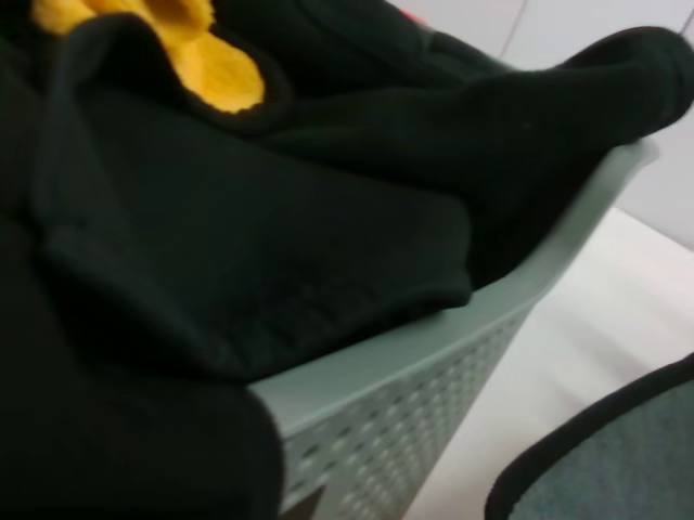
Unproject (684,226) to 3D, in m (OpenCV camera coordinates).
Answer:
(0.446, -0.047, 0.862)

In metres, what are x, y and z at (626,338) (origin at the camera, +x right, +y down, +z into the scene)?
(0.251, 0.066, 0.584)

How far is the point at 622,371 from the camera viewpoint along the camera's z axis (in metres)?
0.548

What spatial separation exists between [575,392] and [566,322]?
0.278 ft

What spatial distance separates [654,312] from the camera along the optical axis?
64.9cm

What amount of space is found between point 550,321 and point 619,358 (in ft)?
0.206

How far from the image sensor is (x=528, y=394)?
0.489 metres

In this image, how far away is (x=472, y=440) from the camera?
44.0 centimetres

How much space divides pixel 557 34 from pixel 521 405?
446 millimetres

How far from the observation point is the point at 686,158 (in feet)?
2.770

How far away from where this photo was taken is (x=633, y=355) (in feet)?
1.868

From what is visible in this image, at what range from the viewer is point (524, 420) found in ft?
1.539

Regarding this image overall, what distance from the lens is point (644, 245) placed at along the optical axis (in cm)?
82.0

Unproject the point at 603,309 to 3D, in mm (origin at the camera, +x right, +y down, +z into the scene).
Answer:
(243, 43, 615)

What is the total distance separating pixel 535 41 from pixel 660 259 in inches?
11.75

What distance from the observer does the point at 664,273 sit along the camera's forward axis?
75.4 centimetres

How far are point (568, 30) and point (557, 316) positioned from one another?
33.5 cm
